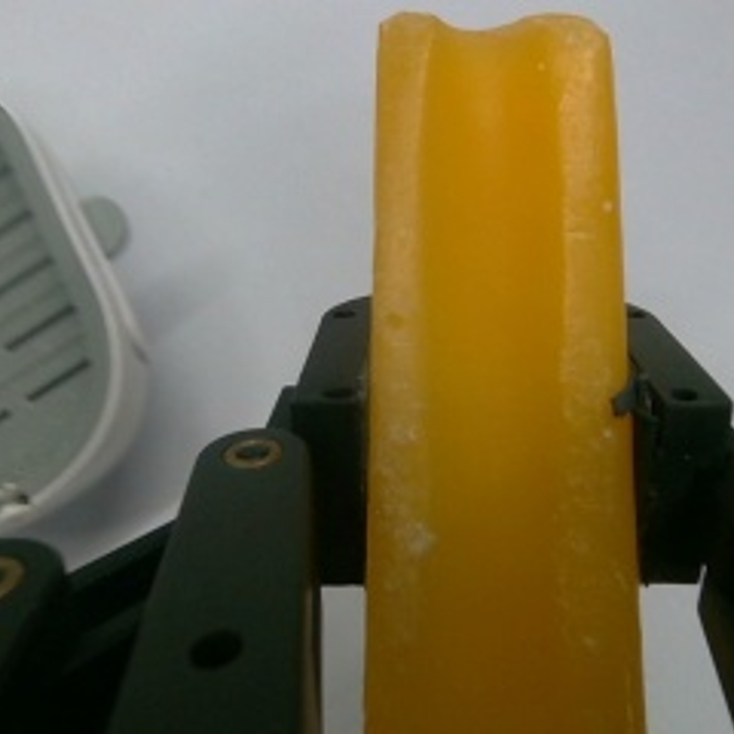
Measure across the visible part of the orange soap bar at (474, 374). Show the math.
Physical size ≈ 3.2 cm
Endpoints: (371, 374), (625, 374)
Size in the image = 625 - 371 = 254 px
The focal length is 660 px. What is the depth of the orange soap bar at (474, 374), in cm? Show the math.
Distance = focal length × physical size / size in the image = 660 × 3.2 / 254 = 8.3 cm
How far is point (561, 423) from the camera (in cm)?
8.3
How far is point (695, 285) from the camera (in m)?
0.25
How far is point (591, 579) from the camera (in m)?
0.08
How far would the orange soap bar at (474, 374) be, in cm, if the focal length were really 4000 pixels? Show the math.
Distance = focal length × physical size / size in the image = 4000 × 3.2 / 254 = 50.4 cm
